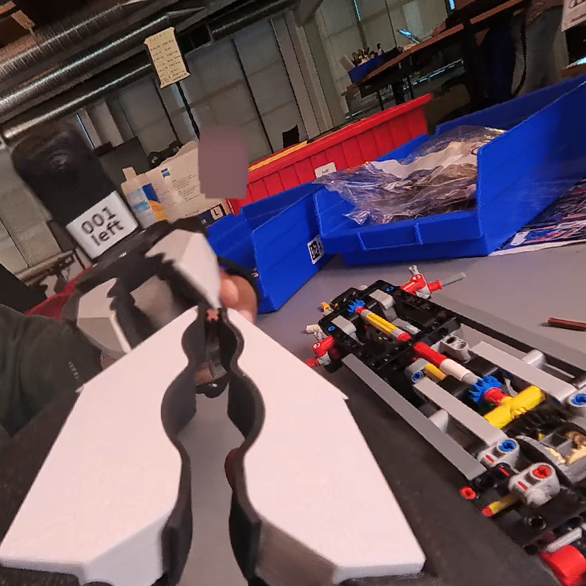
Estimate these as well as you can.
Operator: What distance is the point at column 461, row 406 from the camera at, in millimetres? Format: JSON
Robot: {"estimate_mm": 210}
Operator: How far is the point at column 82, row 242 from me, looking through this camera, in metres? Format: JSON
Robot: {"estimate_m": 0.282}
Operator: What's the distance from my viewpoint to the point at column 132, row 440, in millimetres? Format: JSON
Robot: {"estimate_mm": 76}
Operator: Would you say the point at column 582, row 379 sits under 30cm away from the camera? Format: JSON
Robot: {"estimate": true}
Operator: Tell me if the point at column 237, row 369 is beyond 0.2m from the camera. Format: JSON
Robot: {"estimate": false}
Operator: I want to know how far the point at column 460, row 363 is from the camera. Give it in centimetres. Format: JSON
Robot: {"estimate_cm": 25.9}
